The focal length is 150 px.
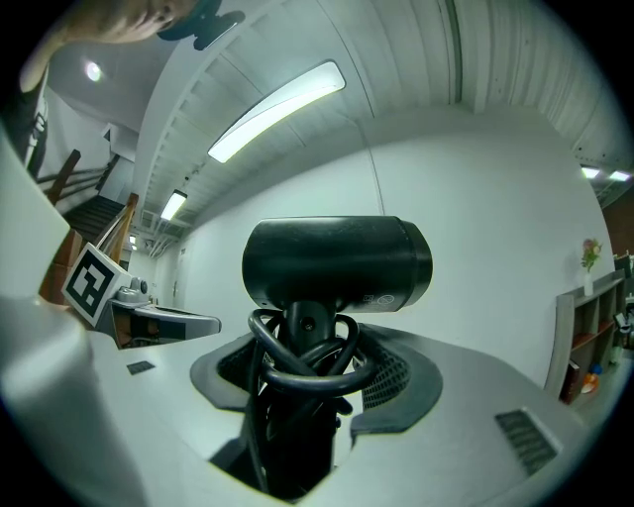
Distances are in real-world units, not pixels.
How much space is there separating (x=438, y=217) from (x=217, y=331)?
940 millimetres

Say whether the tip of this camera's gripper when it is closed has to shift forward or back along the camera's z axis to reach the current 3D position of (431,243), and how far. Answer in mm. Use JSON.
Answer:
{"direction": "forward", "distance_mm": 530}

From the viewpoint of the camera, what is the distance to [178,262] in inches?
101.50

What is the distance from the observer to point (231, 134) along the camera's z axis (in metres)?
0.835

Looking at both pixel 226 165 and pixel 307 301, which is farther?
pixel 226 165

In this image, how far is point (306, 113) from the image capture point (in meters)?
1.013

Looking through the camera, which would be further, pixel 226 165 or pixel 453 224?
pixel 226 165

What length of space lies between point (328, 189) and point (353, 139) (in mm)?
527

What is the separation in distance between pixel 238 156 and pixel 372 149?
4.703 ft

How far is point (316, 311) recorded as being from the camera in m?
0.089

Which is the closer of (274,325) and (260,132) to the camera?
(274,325)

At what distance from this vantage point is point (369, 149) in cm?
95.0

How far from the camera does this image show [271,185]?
141.7cm

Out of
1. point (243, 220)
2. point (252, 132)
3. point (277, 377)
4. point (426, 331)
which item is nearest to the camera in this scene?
point (277, 377)

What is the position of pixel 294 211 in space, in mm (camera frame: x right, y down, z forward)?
(-174, -311, 1154)

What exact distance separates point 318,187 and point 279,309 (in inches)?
44.29

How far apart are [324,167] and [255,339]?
1.272 meters

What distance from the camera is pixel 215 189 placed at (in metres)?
1.931

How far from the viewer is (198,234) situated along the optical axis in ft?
7.279

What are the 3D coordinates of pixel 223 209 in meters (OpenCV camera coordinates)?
(-1.340, -0.591, 1.902)

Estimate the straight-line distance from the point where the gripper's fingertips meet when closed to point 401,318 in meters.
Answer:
0.720

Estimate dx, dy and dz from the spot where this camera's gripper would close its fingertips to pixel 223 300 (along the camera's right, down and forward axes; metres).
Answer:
(-0.979, 0.477, 1.279)

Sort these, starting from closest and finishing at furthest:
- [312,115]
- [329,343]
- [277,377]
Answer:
[277,377]
[329,343]
[312,115]

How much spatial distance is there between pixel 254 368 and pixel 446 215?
3.058ft

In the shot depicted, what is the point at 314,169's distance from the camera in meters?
1.169

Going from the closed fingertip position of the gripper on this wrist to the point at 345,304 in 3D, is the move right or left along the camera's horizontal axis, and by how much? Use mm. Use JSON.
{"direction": "right", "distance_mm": 26}

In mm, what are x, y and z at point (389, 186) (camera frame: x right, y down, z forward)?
(444, -389, 813)
